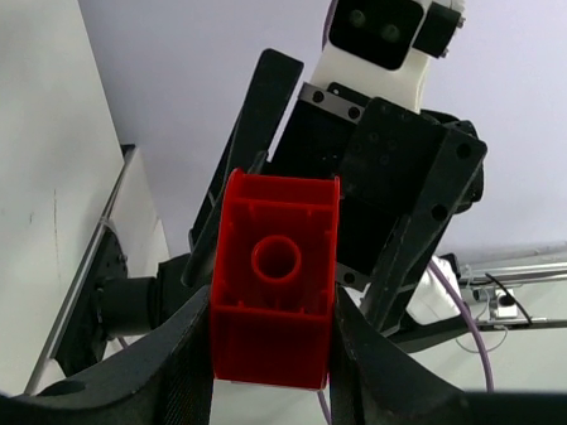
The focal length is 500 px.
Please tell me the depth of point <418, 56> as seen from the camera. 24.0 centimetres
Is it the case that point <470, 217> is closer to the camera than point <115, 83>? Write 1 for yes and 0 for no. 0
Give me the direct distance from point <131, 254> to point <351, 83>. 50.0 centimetres
